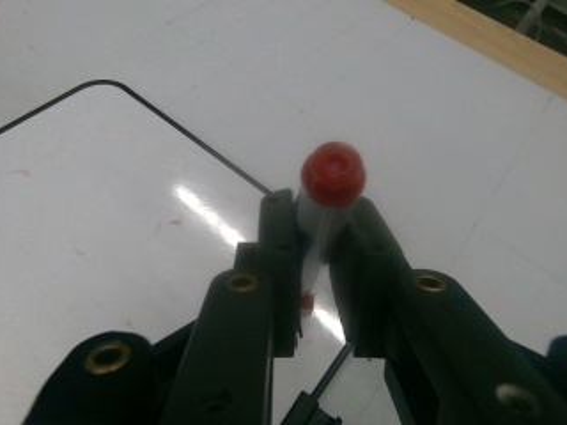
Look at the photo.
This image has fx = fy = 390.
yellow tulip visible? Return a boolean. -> false
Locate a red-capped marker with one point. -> <332, 177>
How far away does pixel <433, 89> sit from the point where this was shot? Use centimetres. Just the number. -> 27
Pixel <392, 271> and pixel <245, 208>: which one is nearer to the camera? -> pixel <392, 271>
